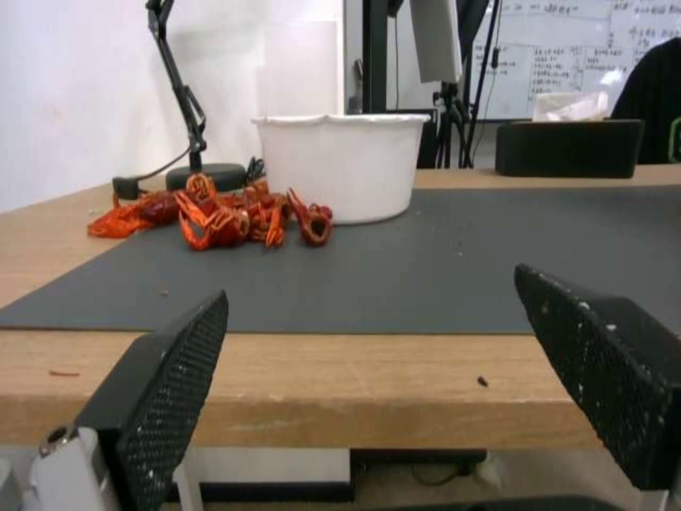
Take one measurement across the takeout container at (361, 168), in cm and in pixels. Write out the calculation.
Physical size: about 17.9 cm
Endpoints: (266, 170), (415, 168)
Size in pixels = sqrt((415 - 266)^2 + (170 - 168)^2) = 149 px
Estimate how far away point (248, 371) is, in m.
0.182
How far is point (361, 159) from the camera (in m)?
0.367
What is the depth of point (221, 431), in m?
0.169
